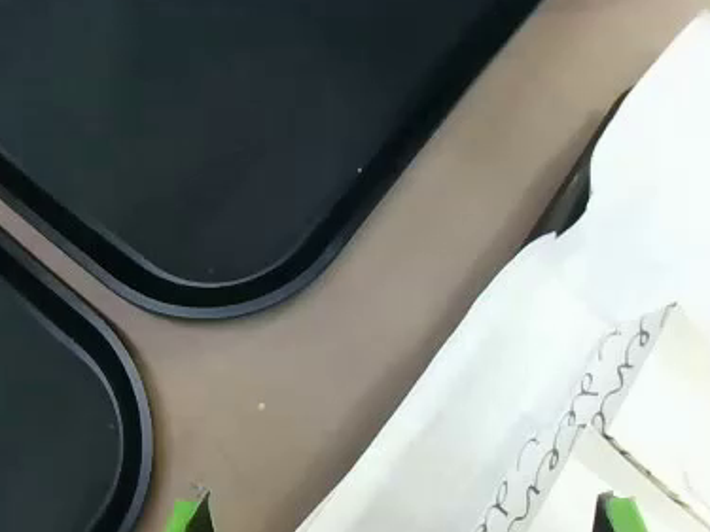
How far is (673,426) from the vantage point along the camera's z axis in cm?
19.9

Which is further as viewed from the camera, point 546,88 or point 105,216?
point 546,88

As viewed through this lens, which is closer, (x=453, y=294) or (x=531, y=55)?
(x=453, y=294)

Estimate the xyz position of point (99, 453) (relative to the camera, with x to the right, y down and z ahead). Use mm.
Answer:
(-94, 67, 232)

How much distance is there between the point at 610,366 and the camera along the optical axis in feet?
0.70

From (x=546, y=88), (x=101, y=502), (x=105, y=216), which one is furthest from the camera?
(x=546, y=88)

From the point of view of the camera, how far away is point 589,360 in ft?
0.73

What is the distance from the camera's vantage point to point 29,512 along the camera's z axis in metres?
0.22

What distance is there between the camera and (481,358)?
0.21 meters

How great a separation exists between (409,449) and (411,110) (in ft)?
0.46

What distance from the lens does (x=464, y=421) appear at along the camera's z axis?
0.21m

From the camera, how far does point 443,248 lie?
264 millimetres

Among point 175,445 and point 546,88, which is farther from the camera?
point 546,88

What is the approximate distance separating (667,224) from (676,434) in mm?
88

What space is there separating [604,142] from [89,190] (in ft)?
0.66

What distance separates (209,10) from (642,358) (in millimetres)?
225

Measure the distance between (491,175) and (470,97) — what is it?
36mm

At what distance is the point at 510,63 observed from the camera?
0.950ft

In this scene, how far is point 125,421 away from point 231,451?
0.134ft

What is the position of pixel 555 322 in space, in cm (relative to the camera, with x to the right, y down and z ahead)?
(6.7, 1.8, 22.3)

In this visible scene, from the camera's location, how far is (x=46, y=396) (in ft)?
0.78

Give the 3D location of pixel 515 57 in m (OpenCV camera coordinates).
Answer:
(0.070, -0.094, 0.291)

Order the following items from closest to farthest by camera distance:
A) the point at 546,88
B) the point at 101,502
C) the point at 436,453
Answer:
the point at 436,453, the point at 101,502, the point at 546,88
